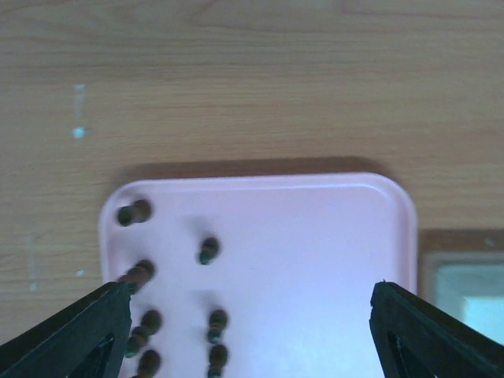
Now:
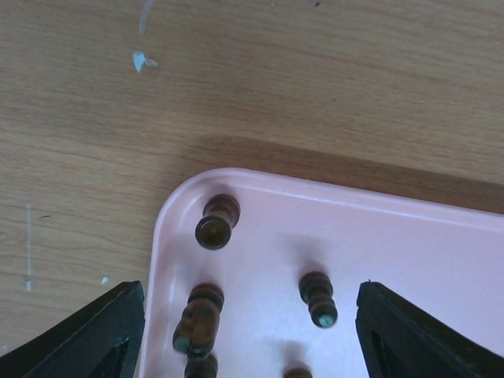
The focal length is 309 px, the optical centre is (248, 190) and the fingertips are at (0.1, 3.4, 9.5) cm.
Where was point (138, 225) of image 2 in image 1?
[95, 231]
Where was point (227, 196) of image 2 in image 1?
[143, 200]
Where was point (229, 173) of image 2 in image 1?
[137, 185]
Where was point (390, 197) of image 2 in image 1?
[241, 178]
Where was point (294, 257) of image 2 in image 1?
[193, 230]
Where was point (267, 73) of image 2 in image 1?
[151, 123]
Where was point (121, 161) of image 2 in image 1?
[78, 193]
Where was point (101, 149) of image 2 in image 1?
[65, 188]
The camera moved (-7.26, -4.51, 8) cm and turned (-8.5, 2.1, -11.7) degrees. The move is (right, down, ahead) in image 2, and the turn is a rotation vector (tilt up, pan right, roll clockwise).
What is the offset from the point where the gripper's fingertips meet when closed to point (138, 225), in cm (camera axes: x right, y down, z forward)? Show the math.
Match in image 1: (95, 231)
Lens distortion: small
With the camera's turn undone = (95, 231) rotated by (8.5, -2.1, 11.7) degrees = (80, 152)
Shift in y = 152 - 225 = -73 px
Pixels from centre = 152 - 190 = -38 px
Depth = (focal length * move down - pixels from centre * move ahead) / shift = (309 * (-4.51) - (-38) * 8) / (-73) = (-1393.59 - (-304)) / (-73) = -1089.59 / (-73) = 14.9 cm
Right of the camera = (x - centre x) * depth / focal length = (138 - 248) * 14.9 / 309 = -5.3 cm
Down from the camera = (y - centre y) * depth / focal length = (225 - 190) * 14.9 / 309 = 1.7 cm
From the fingertips = (right, down, depth) - fingertips = (-5.3, 1.7, 14.9) - (0.1, 3.4, 9.5) = (-5.4, -1.7, 5.4) cm
Is that point where the fingertips would close? no
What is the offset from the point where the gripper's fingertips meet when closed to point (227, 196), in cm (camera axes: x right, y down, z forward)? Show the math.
Match in image 1: (143, 200)
Lens distortion: small
With the camera's turn undone = (143, 200) rotated by (8.5, -2.1, 11.7) degrees = (134, 131)
Shift in x = 134 - 227 = -93 px
Pixels from centre = 134 - 248 = -114 px
Depth = (focal length * move right - pixels from centre * move ahead) / shift = (309 * (-7.26) - (-114) * 8) / (-93) = (-2243.34 - (-912)) / (-93) = -1331.34 / (-93) = 14.3 cm
Right of the camera = (x - centre x) * depth / focal length = (227 - 248) * 14.3 / 309 = -1.0 cm
Down from the camera = (y - centre y) * depth / focal length = (196 - 190) * 14.3 / 309 = 0.3 cm
From the fingertips = (right, down, depth) - fingertips = (-1.0, 0.3, 14.3) - (0.1, 3.4, 9.5) = (-1.1, -3.1, 4.8) cm
Is that point where the fingertips would close? no
